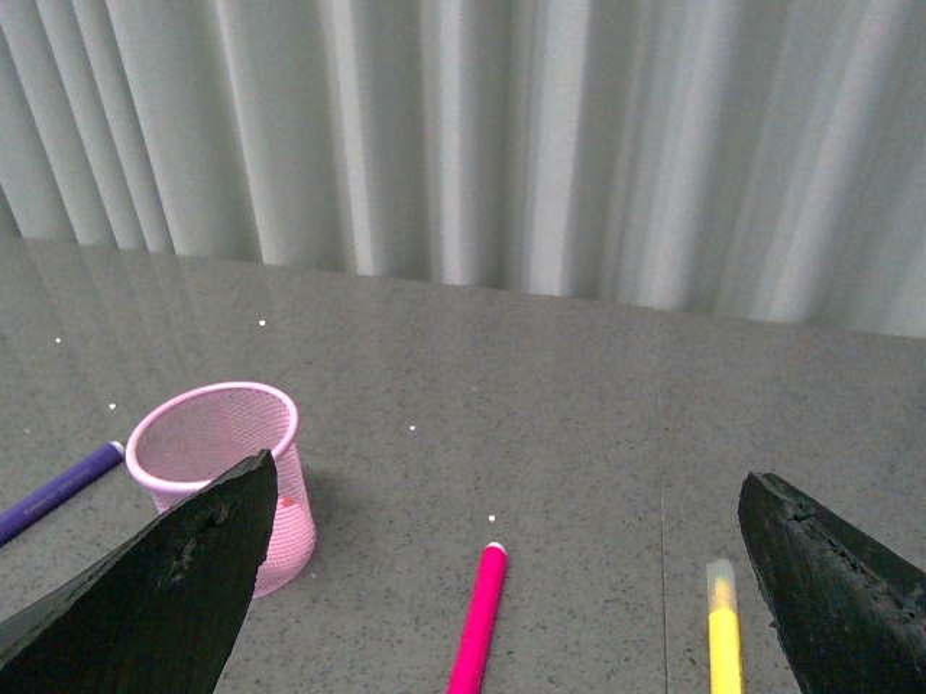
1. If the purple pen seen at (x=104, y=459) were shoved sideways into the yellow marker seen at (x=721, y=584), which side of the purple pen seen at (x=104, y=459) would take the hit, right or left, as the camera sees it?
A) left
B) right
B)
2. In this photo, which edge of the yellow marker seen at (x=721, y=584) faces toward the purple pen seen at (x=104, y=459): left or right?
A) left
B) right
A)
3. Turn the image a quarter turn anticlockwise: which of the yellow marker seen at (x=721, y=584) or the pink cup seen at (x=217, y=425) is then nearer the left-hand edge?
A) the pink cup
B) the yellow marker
A)
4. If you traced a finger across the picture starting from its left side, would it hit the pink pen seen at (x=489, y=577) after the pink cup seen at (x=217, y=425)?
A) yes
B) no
A)
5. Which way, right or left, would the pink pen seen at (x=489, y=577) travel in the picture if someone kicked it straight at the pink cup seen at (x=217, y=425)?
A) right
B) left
B)
